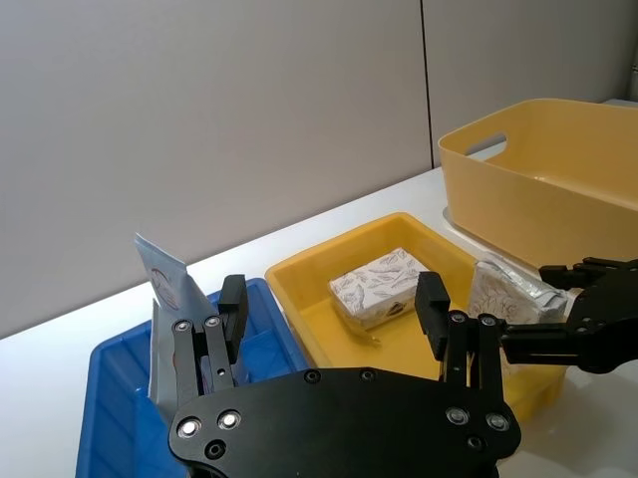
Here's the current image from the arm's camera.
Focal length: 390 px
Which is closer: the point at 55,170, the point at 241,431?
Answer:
the point at 241,431
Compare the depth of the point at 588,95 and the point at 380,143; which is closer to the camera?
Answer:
the point at 380,143
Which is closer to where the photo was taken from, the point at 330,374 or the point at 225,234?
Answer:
the point at 330,374
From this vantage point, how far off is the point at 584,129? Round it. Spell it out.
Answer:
forty-seven centimetres
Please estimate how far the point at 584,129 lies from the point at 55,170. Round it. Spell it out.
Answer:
sixty-one centimetres
